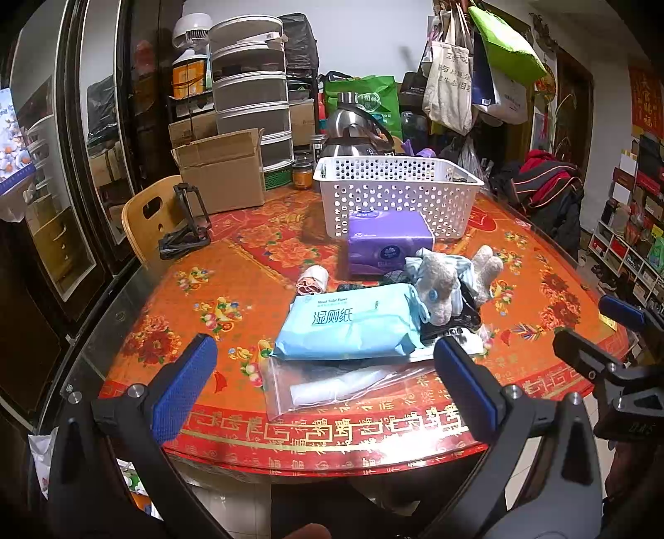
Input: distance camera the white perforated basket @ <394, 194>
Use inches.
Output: 15.4 inches
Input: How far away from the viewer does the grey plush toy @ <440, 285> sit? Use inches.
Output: 8.0 inches
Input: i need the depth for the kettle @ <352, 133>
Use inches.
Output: 22.9 inches
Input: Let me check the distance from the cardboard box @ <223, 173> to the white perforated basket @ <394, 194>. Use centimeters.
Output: 42.4 centimeters
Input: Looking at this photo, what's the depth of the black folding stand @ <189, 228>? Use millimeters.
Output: 475 millimeters
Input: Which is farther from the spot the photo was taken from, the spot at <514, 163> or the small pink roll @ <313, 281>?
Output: The spot at <514, 163>
